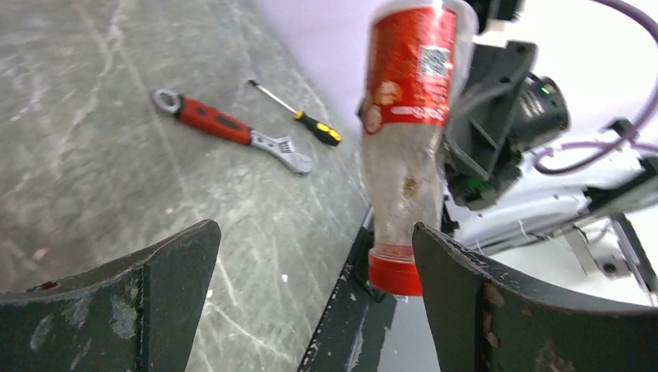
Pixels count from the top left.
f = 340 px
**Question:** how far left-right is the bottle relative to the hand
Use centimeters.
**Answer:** Best guess: 5.2 centimetres right.

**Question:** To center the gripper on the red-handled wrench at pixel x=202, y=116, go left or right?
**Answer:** The answer is left.

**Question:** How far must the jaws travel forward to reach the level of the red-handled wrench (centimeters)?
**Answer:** Around 25.3 centimetres to go.

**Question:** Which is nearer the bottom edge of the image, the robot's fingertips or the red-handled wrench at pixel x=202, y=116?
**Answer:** The robot's fingertips are nearer the bottom of the image than the red-handled wrench at pixel x=202, y=116.

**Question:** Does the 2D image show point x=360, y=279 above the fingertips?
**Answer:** No.

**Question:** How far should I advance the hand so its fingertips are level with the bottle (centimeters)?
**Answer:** About 8.0 centimetres, forward only.

